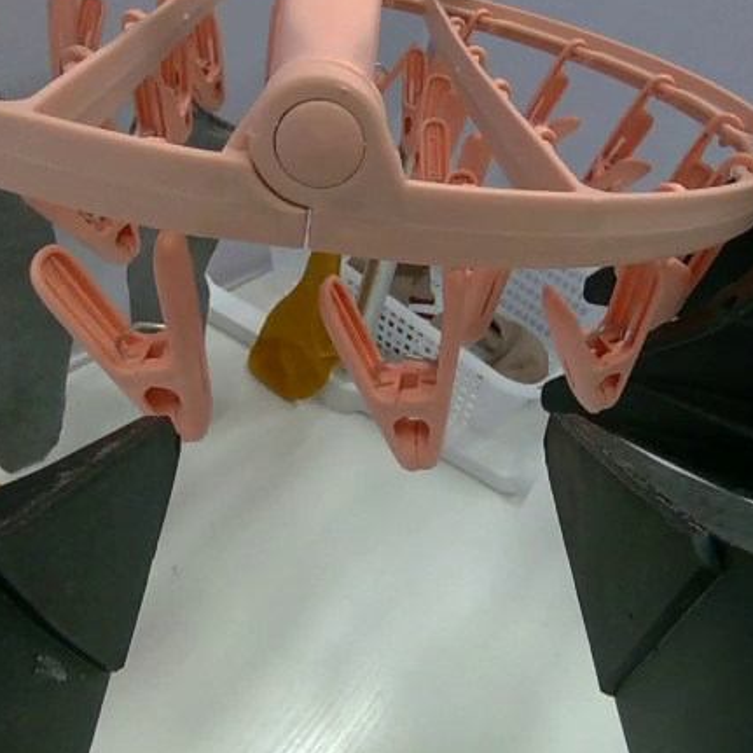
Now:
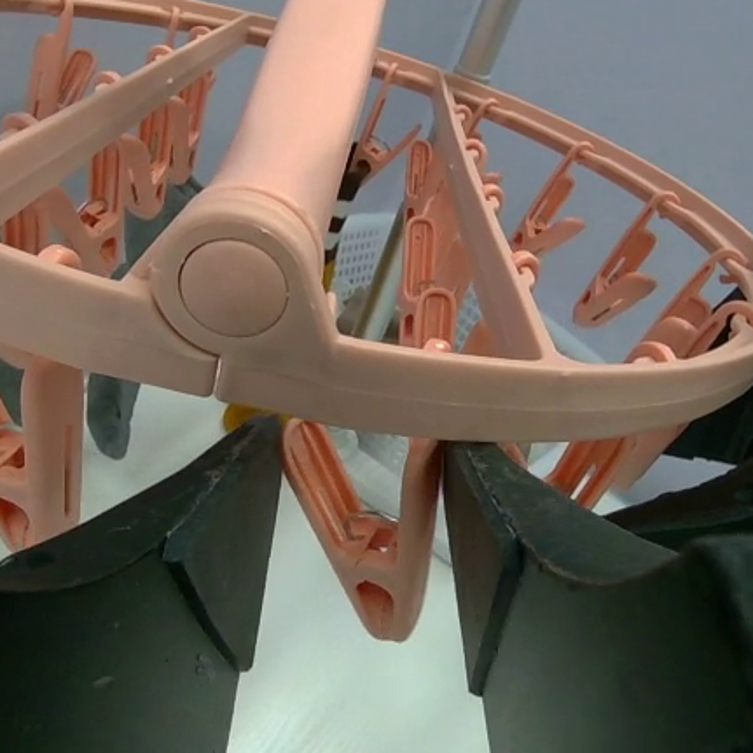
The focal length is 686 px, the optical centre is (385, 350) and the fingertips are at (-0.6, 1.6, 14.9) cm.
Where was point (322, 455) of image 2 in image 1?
[351, 320]
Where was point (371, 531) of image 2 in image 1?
[397, 378]
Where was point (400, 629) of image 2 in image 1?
[433, 455]
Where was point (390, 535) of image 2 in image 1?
[417, 377]
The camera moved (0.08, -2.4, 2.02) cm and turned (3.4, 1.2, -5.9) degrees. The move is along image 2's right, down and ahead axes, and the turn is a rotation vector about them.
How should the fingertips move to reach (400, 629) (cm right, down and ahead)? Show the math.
Match in image 1: (433, 455)
Lens distortion: small
With the camera's turn undone = (433, 455) rotated by (-3.4, -1.2, 5.9) degrees = (406, 501)
Disparity in y = 501 - 629 = -128 px
Pixels from centre = 501 - 350 = 151 px
Depth = (focal length * move down - pixels from centre * move ahead) / disparity = (686 * (-2.4) - 151 * 2.02) / (-128) = (-1646.4 - 305.02) / (-128) = -1951.42 / (-128) = 15.2 cm
Right of the camera = (x - centre x) * depth / focal length = (400 - 385) * 15.2 / 686 = 0.3 cm
Down from the camera = (y - centre y) * depth / focal length = (629 - 350) * 15.2 / 686 = 6.2 cm
Offset = (right, down, depth) - fingertips = (0.3, 6.2, 15.2) - (-0.6, 1.6, 14.9) = (0.9, 4.6, 0.3) cm
Between the fingers? no
